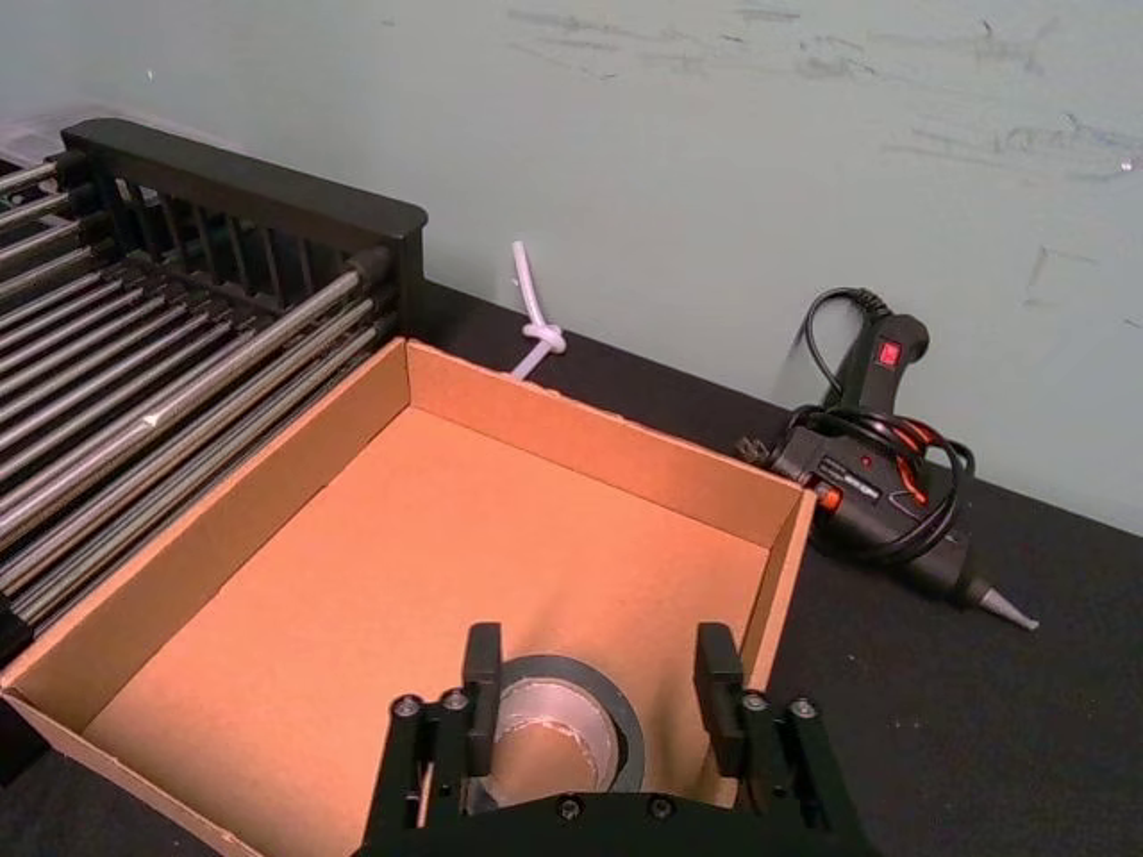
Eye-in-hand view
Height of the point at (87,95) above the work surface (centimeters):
4.7
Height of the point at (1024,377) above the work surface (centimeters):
5.5
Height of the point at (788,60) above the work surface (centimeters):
16.3
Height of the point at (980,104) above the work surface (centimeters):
16.2
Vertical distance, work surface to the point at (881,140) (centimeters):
14.1
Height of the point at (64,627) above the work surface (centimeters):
4.0
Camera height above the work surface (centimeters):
23.5
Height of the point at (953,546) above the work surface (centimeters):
2.4
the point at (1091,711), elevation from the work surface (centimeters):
0.0
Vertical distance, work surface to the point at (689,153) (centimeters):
11.5
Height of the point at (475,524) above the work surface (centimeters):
0.0
